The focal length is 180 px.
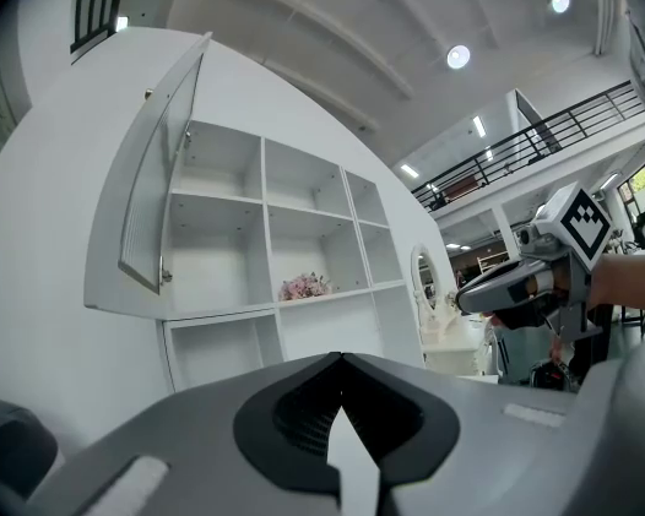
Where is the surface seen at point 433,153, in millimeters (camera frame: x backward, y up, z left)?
(-4494, 3116, -3176)

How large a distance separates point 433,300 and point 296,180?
159.9 cm

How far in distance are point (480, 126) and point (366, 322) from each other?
6.597 meters

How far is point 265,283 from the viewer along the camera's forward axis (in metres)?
0.517

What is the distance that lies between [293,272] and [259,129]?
2.789 feet

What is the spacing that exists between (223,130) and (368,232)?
772mm

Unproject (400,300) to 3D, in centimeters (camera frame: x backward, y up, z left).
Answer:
(-89.7, -22.4, -40.5)

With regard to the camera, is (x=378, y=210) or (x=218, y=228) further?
(x=378, y=210)

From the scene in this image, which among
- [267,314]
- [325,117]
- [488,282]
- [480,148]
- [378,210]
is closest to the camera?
[488,282]

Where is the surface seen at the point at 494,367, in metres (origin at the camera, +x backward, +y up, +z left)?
(-1.221, -1.089, -1.713)

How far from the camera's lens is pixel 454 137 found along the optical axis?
13.261 feet

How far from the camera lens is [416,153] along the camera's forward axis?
14.585 feet

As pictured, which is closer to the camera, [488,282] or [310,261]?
[488,282]

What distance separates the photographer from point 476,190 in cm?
306.6

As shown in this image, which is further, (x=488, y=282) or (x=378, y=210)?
(x=378, y=210)

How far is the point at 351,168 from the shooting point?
1.375 metres

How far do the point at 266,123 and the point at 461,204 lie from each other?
4102mm

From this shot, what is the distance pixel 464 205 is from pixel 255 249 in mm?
4361

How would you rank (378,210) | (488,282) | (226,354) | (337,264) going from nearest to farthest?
(488,282) → (226,354) → (337,264) → (378,210)

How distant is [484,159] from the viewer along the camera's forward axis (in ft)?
10.209

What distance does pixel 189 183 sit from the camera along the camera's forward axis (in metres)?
0.642

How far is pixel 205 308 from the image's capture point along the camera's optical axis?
55.6cm

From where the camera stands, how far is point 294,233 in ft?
2.628
